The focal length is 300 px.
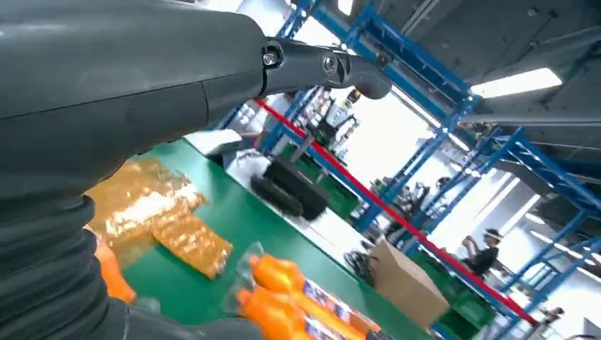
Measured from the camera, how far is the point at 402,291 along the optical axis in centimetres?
83.0

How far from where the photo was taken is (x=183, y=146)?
81.6cm

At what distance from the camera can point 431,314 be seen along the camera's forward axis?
83.9 cm

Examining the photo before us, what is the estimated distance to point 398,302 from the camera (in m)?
0.834
